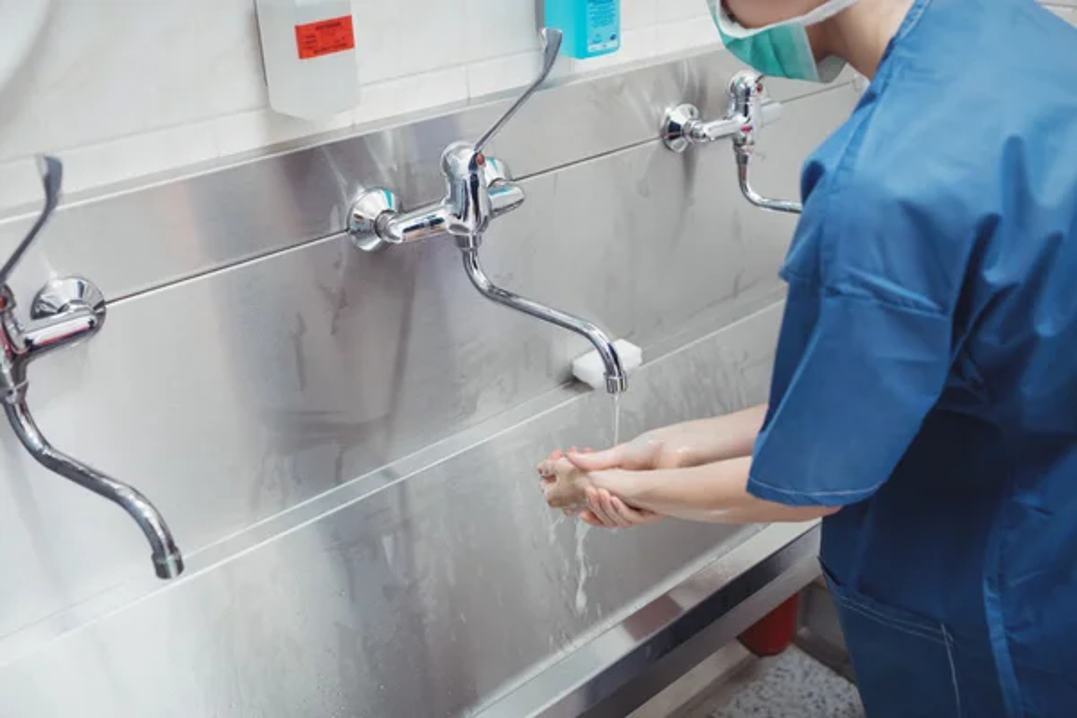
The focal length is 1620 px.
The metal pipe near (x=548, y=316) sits 1.62 m from the camera.
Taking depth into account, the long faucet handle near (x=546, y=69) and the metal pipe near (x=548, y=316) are 0.26 m apart.
